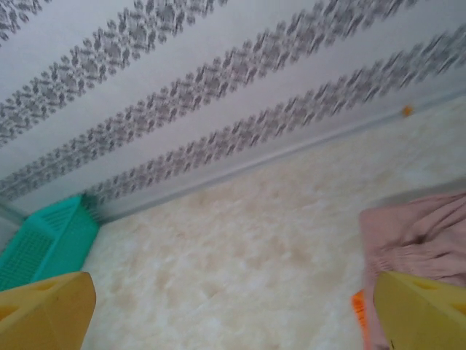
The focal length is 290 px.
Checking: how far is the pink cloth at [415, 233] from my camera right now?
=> 318 mm.
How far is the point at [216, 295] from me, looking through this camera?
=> 475 mm.
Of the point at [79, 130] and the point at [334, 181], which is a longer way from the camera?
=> The point at [79, 130].
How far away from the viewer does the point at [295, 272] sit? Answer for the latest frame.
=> 430 mm.
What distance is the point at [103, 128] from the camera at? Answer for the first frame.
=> 616 mm.
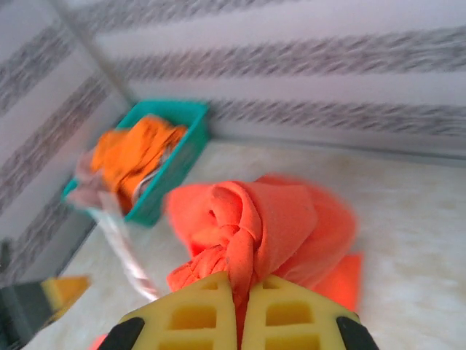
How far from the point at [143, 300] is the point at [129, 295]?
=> 39 mm.
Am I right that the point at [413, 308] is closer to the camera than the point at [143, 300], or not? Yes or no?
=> Yes.
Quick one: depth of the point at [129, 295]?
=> 584 mm.
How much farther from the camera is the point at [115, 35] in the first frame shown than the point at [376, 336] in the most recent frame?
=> 67 mm.
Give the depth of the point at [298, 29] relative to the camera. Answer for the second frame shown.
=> 470 mm.
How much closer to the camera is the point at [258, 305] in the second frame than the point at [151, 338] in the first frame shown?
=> 420 mm.
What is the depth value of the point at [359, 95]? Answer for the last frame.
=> 520 mm.
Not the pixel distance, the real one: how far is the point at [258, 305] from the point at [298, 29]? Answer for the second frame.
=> 497 mm.
